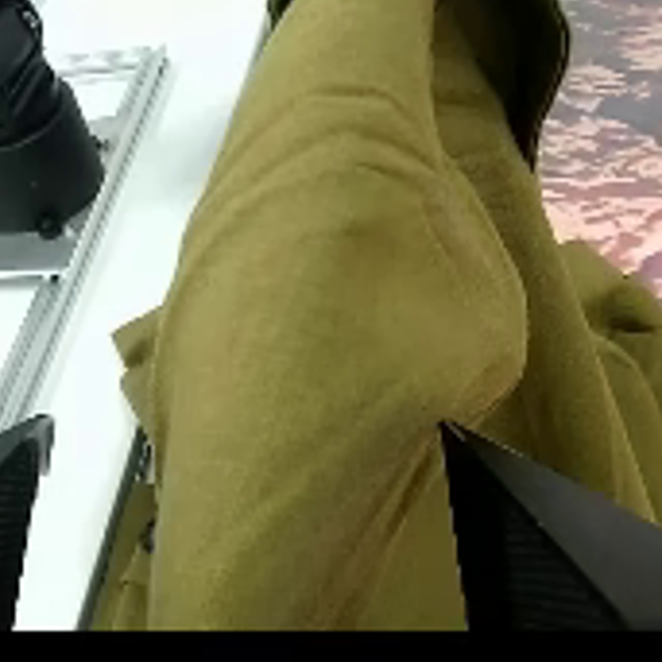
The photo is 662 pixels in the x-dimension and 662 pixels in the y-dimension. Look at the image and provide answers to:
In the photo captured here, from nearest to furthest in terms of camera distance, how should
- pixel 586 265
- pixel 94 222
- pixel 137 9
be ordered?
pixel 586 265 < pixel 94 222 < pixel 137 9

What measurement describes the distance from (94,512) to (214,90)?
16.64 inches

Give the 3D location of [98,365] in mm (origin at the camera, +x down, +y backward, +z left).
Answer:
(22, -556, 148)

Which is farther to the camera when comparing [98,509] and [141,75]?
[141,75]

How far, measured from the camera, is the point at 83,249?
63.2 cm

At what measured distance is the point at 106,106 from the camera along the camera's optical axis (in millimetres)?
778

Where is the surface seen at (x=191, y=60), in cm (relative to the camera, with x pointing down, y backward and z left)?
(-24.8, -80.8, 12.7)

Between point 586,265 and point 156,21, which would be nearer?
point 586,265

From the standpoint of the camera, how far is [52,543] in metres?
0.162

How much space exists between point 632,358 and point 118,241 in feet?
1.212

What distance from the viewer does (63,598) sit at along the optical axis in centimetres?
16.3

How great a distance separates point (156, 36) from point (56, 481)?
518mm

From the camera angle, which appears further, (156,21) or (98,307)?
(156,21)

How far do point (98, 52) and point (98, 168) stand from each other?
0.227m

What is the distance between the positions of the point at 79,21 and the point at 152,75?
18.3 centimetres

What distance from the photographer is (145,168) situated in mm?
701

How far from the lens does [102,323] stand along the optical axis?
583mm

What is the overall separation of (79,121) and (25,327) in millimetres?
169

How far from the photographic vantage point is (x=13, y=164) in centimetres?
60.5

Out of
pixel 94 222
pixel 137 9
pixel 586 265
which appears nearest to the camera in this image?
pixel 586 265

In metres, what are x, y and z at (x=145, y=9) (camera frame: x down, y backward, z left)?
(-0.328, -0.900, 0.189)

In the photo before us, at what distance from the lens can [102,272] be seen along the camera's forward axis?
62.0 cm

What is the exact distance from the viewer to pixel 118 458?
1.642ft
